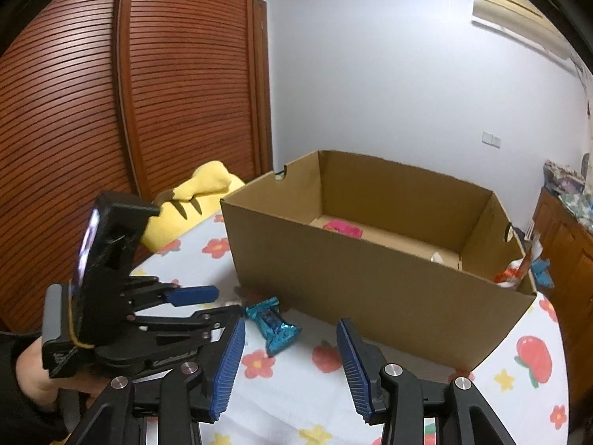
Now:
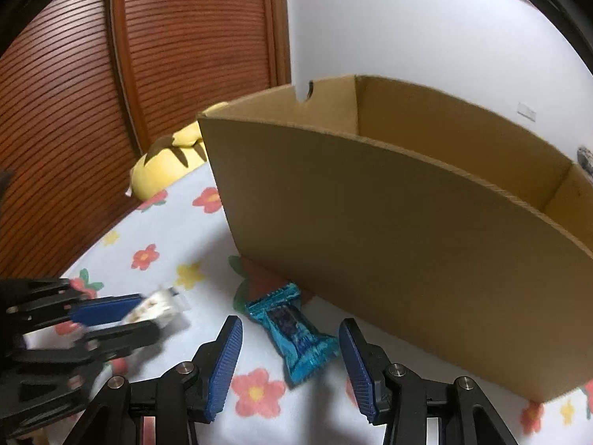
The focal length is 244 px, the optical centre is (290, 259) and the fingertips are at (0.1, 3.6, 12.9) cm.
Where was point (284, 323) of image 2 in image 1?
[267, 317]
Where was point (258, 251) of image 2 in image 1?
[253, 281]
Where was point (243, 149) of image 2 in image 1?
[248, 223]
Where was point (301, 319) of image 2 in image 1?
[279, 317]
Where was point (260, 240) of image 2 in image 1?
[255, 276]
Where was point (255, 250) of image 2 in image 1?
[251, 281]
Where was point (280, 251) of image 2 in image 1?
[267, 279]
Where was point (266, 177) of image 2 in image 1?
[261, 239]
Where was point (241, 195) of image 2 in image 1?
[245, 248]
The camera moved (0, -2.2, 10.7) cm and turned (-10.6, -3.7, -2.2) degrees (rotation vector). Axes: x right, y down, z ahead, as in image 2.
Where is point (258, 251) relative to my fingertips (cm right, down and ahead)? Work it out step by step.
Same point in image 1: (253, 281)
Lens distortion: small
Corrected for the turn = (253, 281) rotated by (10.6, 3.7, 2.2) degrees = (269, 235)
Parallax in y = 235 - 251 = -16 px
Pixels from centre = 235 - 259 = -24 px
Depth = (focal length * move down - pixels from centre * move ahead) / parallax = (244 * (-2.2) - (-24) * 10.7) / (-16) = (-536.8 - (-256.8)) / (-16) = -280 / (-16) = 17.5 cm
Right of the camera = (x - centre x) * depth / focal length = (258 - 290) * 17.5 / 244 = -2.3 cm
Down from the camera = (y - centre y) * depth / focal length = (251 - 259) * 17.5 / 244 = -0.6 cm
From the fingertips = (right, down, depth) - fingertips = (-2.3, -0.6, 17.5) - (0.1, 3.6, 12.9) = (-2.4, -4.2, 4.6) cm
Between the fingers? no
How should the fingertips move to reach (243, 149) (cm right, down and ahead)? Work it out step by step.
Same point in image 1: (248, 223)
Lens distortion: too large to triangulate
Estimated depth: about 11.1 cm
Right of the camera: about -2.3 cm
Down from the camera: about -5.5 cm
From the fingertips = (right, down, depth) - fingertips = (-2.3, -5.5, 11.1) - (0.1, 3.6, 12.9) = (-2.4, -9.1, -1.8) cm
Between the fingers? no
